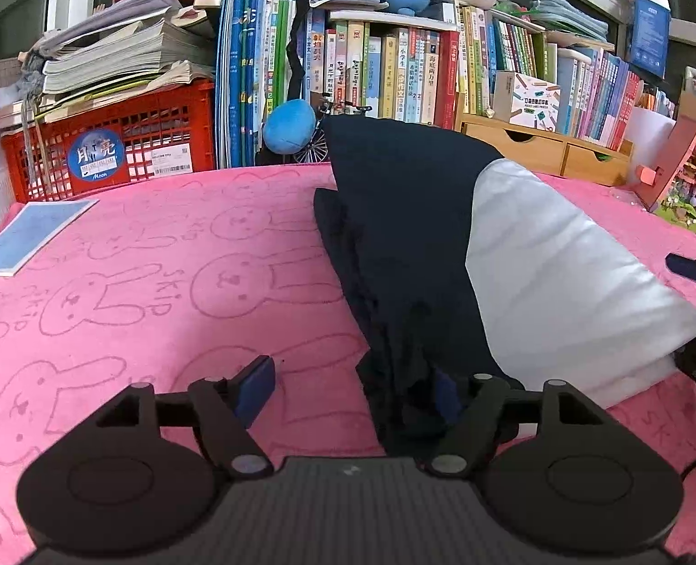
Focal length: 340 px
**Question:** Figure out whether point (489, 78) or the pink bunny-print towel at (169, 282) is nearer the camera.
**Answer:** The pink bunny-print towel at (169, 282).

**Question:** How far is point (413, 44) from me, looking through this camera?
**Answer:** 415 mm.

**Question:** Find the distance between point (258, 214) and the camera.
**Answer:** 309 mm.

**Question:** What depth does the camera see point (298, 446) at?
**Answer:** 130 mm.

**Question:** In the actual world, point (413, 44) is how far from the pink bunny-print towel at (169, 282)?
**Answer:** 470 mm.

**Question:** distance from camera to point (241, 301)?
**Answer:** 206 mm.

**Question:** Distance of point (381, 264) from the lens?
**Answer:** 188 mm.

